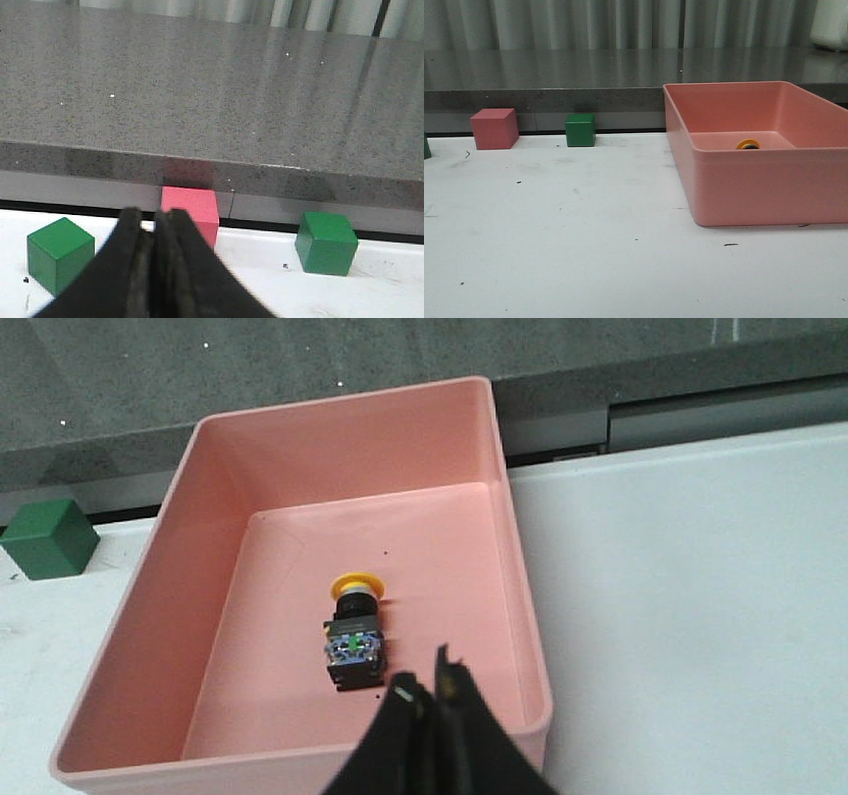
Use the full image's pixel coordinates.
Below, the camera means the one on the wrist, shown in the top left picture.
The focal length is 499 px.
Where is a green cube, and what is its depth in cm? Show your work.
Pixel: (328, 241)
Edges: (296, 240), (356, 247)
Apparent size = sqrt((356 - 296)^2 + (247 - 240)^2) = 60 px
Real size: about 6.7 cm
Distance = focal length * real size / apparent size = 499 * 6.7 / 60 = 55.7 cm
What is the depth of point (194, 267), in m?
0.090
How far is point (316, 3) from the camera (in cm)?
112.5
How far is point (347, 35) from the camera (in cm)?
111.8
